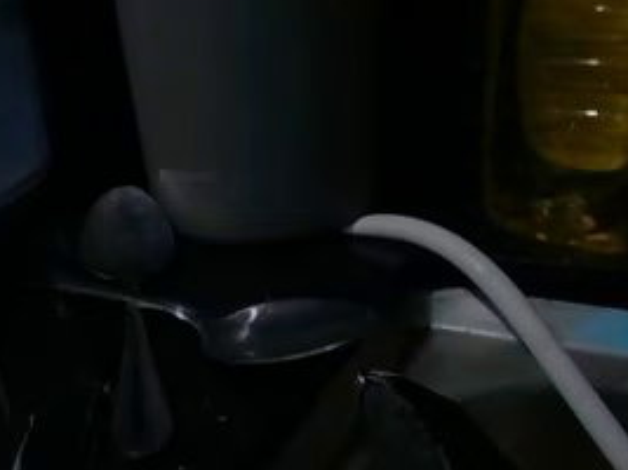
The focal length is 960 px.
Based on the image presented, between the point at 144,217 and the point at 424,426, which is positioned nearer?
the point at 424,426

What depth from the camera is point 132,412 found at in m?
0.305

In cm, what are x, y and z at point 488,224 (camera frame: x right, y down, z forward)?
(7.6, -0.5, 44.6)

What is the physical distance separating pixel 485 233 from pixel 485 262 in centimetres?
4.2

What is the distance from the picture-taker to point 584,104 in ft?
1.359

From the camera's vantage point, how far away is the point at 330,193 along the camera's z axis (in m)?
0.429

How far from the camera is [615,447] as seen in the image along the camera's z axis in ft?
1.193

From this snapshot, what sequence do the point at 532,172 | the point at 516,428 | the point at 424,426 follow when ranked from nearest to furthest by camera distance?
1. the point at 424,426
2. the point at 516,428
3. the point at 532,172

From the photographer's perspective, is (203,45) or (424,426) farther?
(203,45)

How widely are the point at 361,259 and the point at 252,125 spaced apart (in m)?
0.075

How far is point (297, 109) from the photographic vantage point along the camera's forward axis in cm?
41.0

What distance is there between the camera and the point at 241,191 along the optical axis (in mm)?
420

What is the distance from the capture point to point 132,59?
427 mm

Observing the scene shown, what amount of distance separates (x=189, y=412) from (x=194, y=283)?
10.1cm

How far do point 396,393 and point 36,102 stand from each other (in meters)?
0.474

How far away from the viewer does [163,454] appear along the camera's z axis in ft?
0.956

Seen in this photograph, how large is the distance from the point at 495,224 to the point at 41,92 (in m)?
0.268

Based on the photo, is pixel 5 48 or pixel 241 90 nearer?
pixel 241 90

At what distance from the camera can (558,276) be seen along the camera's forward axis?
0.411 m

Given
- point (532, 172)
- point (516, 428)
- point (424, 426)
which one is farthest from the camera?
point (532, 172)

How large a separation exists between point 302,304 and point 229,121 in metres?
0.092

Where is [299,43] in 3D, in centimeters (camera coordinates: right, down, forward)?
(-0.7, -8.0, 40.0)

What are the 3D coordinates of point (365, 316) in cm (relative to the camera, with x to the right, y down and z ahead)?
(1.9, 3.1, 37.3)
